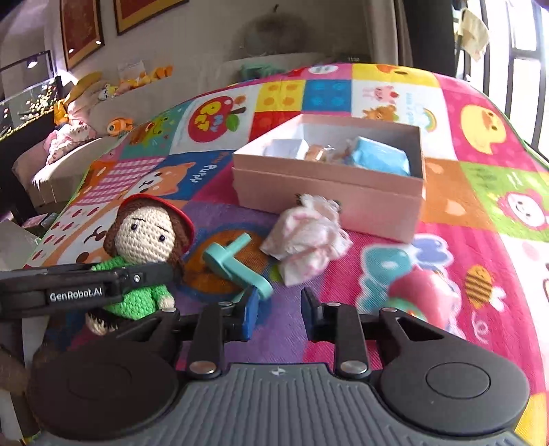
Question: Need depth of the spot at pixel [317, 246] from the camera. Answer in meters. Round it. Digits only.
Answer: 0.20

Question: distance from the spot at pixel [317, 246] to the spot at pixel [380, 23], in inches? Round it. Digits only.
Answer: 34

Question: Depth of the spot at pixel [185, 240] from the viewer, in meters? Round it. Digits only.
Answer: 0.21

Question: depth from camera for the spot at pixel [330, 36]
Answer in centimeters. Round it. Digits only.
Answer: 101

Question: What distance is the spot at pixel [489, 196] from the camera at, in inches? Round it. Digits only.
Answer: 11

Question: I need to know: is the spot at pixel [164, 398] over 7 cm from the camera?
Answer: No.

